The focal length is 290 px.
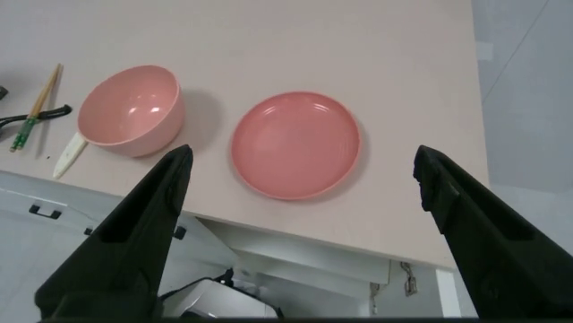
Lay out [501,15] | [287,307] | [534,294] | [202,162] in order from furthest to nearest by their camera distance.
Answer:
[287,307] → [501,15] → [202,162] → [534,294]

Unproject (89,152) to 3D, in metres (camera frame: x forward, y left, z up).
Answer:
(0.452, 0.299, 0.016)

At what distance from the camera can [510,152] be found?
96.1 centimetres

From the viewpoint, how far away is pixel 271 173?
380 millimetres

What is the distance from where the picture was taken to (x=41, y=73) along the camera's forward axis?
58.5 cm

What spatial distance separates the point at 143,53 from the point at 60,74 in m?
0.176

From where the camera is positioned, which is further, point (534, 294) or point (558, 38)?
point (558, 38)

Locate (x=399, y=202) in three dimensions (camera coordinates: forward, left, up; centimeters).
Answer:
(33.3, -13.5, -4.6)

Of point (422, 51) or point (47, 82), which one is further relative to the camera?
point (47, 82)

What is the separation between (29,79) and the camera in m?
0.581

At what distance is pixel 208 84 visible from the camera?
0.483m

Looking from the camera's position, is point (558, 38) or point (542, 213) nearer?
point (558, 38)

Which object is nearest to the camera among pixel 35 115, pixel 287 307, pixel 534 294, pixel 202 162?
pixel 534 294

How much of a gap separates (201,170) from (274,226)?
0.436 ft

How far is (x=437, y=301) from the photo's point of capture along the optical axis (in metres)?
0.304

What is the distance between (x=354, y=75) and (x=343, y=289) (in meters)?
0.665

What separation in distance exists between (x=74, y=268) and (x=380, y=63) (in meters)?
0.464

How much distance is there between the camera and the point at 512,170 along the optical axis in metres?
1.033

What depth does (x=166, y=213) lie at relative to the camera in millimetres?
97

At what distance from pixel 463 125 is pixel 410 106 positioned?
0.069 metres

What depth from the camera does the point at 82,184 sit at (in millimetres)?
422

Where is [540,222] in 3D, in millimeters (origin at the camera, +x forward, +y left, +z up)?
(1013, -919, -212)

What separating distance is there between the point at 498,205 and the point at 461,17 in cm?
51.0
